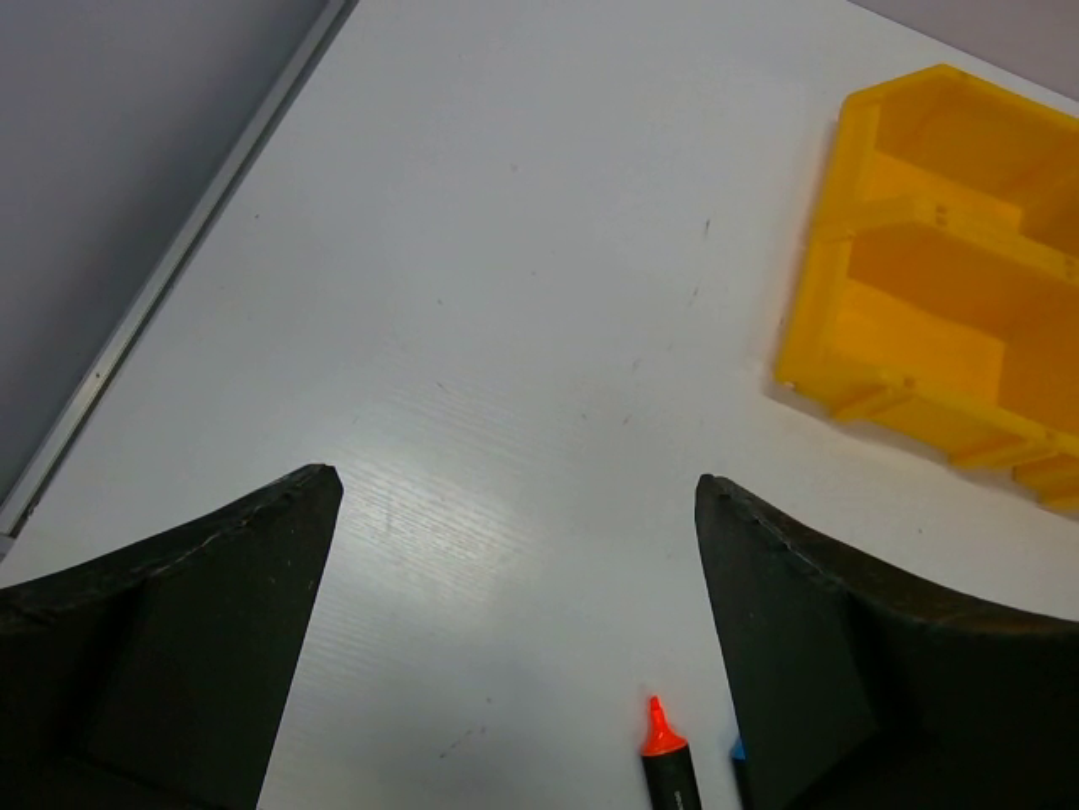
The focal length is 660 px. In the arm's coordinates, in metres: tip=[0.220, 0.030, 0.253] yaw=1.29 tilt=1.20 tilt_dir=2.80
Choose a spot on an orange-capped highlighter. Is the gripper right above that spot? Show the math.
Orange-capped highlighter: at (665, 755)
Going straight down, the gripper lands at: (463, 568)
Error right in the image ≈ 0.111 m
Error up in the image ≈ -0.097 m
Image right, in the arm's axes = (cos(yaw), sin(yaw)) = (cos(1.29), sin(1.29)) = (0.277, 0.961)
Image up, in the arm's axes = (-sin(yaw), cos(yaw)) = (-0.961, 0.277)
Move = error right × image right + error up × image up = 0.111 × (0.277, 0.961) + (-0.097) × (-0.961, 0.277) = (0.124, 0.080) m
New position = tip + move = (0.220, 0.030) + (0.124, 0.080) = (0.344, 0.110) m
Length of the move = √(0.124² + 0.080²) = 0.148 m
Lined up (within 0.02 m)? 0.148 ≥ 0.02, so no
